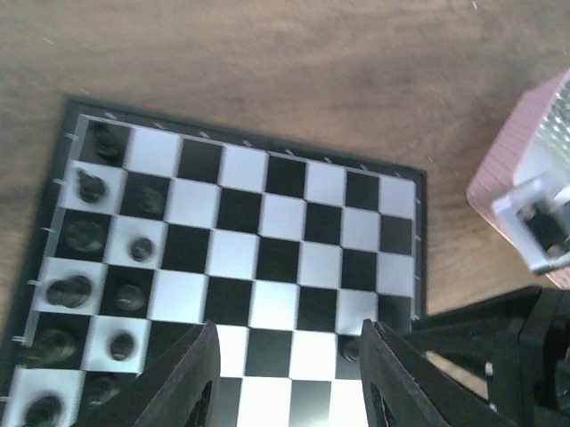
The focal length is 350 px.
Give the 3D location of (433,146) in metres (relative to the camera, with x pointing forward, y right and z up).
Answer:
(0.331, 0.138, 0.067)

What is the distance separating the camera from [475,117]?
1.162 ft

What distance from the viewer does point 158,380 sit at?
0.062m

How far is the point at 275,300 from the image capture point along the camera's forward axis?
0.243 m

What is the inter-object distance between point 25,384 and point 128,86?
20.6 centimetres

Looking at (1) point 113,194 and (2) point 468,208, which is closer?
(1) point 113,194

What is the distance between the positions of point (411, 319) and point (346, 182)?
0.118 m

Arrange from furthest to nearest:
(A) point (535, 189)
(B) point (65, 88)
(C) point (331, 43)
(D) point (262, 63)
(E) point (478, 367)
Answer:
(C) point (331, 43) > (D) point (262, 63) > (B) point (65, 88) > (E) point (478, 367) > (A) point (535, 189)

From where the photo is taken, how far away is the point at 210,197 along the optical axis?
245mm

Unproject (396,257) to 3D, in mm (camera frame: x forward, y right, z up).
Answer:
(277, 86, -33)

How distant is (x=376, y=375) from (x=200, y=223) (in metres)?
0.182

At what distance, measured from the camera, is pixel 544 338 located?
0.147 metres

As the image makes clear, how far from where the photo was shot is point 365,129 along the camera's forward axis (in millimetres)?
314

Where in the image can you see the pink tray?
(521,170)

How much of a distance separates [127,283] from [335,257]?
144 mm

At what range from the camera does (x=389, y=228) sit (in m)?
0.281

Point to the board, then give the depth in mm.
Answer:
(285, 223), 257 mm

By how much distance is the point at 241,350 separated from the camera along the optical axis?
23.0cm

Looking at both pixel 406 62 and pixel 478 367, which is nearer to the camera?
pixel 478 367
